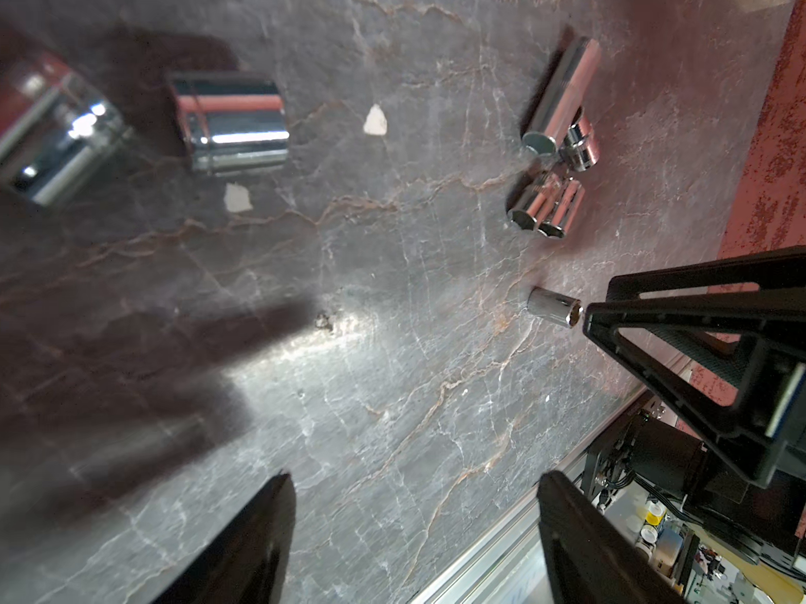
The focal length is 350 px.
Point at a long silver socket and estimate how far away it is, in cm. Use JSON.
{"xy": [572, 76], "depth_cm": 15.2}
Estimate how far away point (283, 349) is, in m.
0.111
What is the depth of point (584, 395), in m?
0.303
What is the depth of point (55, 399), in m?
0.079
